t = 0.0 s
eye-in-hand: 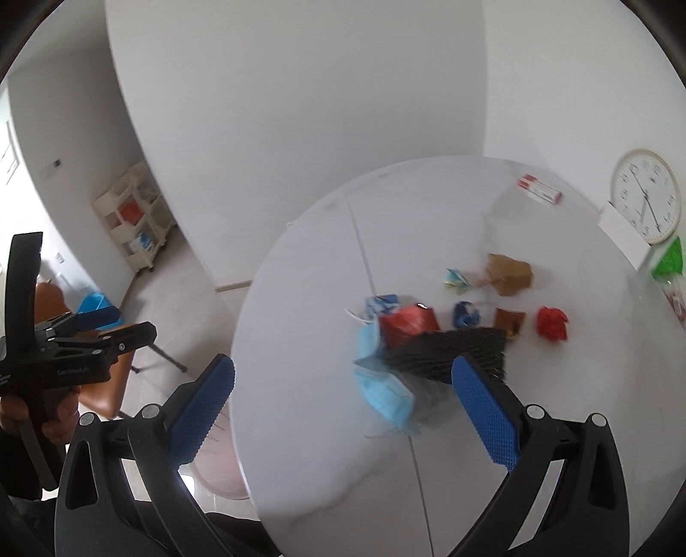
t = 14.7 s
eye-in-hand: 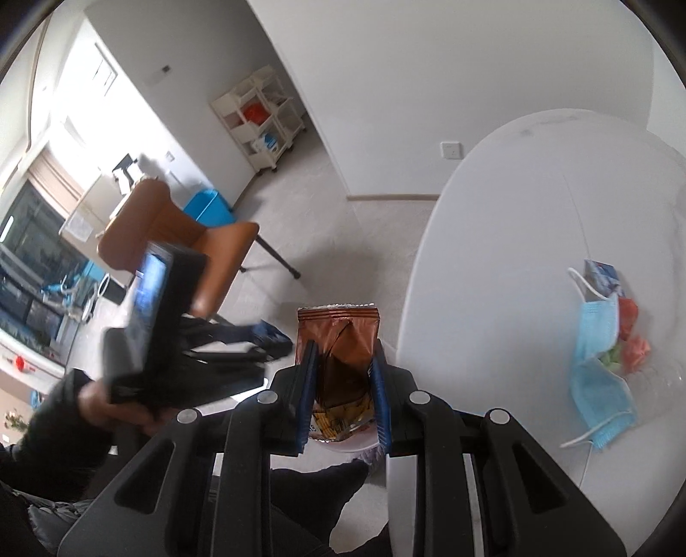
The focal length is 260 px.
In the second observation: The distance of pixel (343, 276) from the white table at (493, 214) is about 1017 millimetres.
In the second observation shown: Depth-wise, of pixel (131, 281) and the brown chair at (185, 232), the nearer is the brown chair at (185, 232).
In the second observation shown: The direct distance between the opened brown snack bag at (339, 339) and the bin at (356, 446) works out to 453 millimetres.
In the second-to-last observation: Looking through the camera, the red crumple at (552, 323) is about 306 millimetres away.
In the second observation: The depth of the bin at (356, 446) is 453 millimetres.
